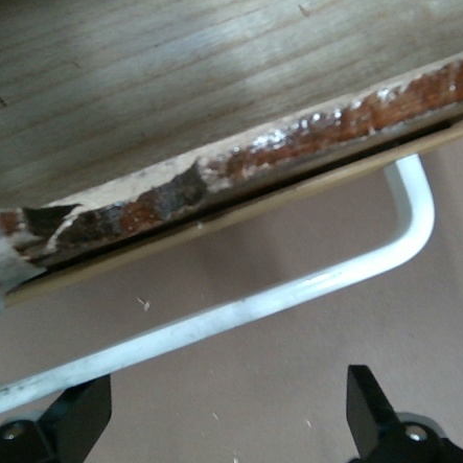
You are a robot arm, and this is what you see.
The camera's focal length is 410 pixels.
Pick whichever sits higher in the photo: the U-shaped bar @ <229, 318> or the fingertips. In the photo, the U-shaped bar @ <229, 318> appears higher than the fingertips.
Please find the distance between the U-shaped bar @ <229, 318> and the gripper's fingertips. The U-shaped bar @ <229, 318> is 5 centimeters away.
